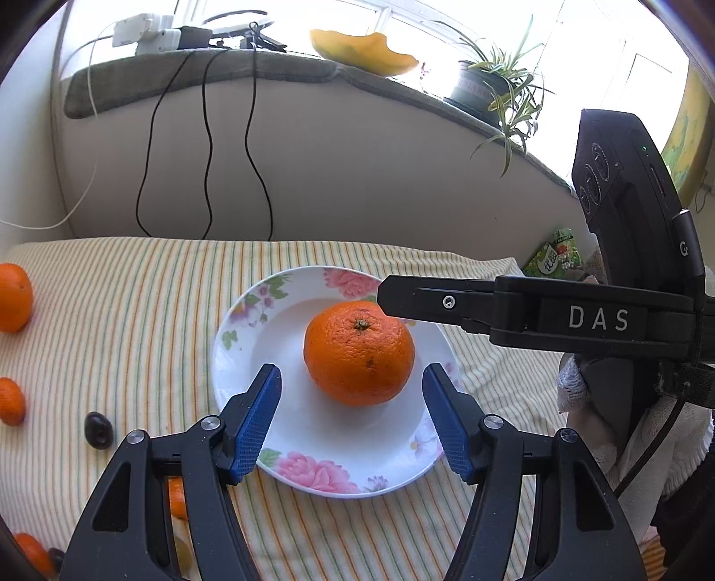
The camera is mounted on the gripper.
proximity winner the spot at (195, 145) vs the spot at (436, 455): spot at (436, 455)
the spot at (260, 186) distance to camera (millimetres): 388
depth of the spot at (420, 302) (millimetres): 95
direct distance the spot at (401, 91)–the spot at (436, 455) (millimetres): 443
